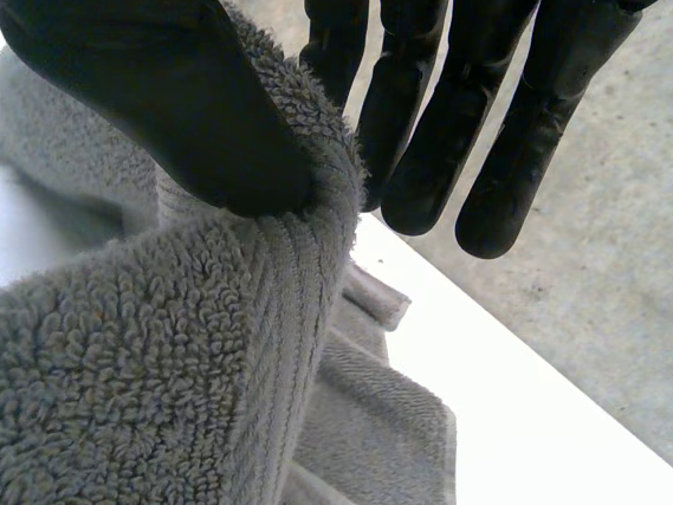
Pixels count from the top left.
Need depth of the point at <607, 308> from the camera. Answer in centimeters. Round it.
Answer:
Relative to the camera, the point at <607, 308> sits at a depth of 64 cm.
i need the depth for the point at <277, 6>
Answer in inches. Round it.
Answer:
Measured from the camera, the point at <277, 6> is 35 in away.
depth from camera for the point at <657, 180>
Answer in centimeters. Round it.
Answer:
The depth of the point at <657, 180> is 61 cm.
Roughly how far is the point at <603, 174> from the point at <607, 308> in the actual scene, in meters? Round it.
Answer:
The distance of the point at <603, 174> from the point at <607, 308> is about 0.19 m.
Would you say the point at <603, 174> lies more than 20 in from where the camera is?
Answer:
yes
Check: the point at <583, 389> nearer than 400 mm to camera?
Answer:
no
